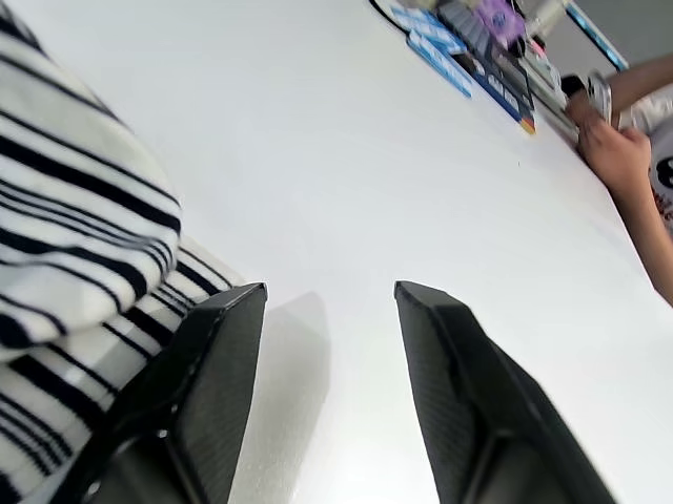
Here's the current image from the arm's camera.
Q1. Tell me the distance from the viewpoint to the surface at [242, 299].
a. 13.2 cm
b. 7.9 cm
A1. b. 7.9 cm

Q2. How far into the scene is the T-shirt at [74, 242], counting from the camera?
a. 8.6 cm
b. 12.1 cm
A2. a. 8.6 cm

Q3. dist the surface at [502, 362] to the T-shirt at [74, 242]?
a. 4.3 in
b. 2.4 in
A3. a. 4.3 in

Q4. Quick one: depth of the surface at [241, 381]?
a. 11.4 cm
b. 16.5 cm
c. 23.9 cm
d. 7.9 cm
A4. d. 7.9 cm

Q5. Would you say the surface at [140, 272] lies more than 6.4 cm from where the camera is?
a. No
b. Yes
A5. b. Yes

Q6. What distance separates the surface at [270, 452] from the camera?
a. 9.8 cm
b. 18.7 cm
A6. a. 9.8 cm

